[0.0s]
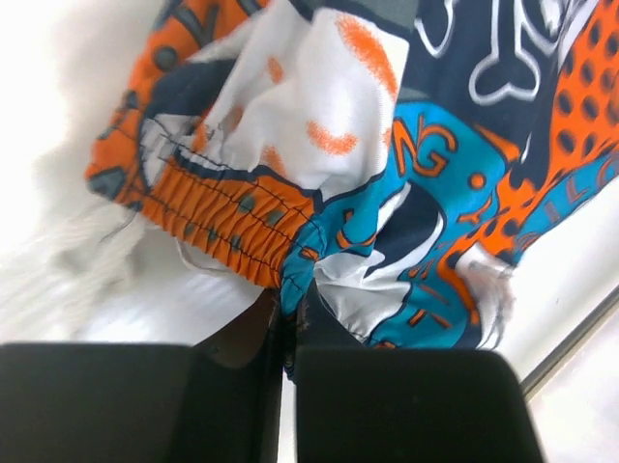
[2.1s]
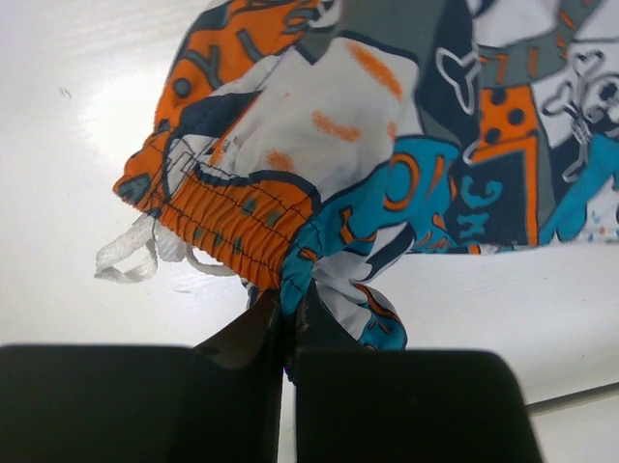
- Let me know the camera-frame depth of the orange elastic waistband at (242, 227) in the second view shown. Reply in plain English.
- It's roughly 135 mm from the lens.
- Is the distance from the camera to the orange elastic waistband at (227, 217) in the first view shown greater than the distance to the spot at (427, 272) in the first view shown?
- Nope.
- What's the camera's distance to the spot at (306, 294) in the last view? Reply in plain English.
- I'd say 117 mm.
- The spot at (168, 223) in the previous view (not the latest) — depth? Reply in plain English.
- It's 128 mm away.
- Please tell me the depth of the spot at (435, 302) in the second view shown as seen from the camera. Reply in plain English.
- I'd estimate 353 mm.
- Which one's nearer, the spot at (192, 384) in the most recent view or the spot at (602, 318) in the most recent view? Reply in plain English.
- That's the spot at (192, 384) in the most recent view.
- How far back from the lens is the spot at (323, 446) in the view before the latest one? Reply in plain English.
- 28 mm, roughly.
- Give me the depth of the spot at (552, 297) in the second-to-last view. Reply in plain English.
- Close to 303 mm.
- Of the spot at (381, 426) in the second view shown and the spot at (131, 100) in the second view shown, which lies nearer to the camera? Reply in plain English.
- The spot at (381, 426) in the second view shown is nearer.
